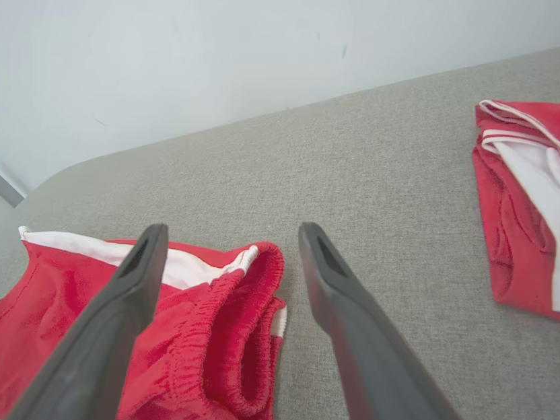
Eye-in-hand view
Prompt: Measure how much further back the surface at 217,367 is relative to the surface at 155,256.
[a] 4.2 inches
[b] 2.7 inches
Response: b

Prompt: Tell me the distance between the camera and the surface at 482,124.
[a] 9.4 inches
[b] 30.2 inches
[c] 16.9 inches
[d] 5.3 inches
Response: a

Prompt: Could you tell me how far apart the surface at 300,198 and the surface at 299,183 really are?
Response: 0.8 inches.

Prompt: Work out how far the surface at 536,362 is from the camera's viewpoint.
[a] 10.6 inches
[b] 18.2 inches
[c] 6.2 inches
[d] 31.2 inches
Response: c

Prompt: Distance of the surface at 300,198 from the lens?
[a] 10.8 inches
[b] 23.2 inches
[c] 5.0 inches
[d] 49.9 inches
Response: a

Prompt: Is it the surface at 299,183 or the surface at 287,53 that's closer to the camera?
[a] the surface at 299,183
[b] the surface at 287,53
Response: a

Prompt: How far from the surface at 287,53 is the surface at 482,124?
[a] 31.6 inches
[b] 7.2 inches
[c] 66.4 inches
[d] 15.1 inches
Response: d

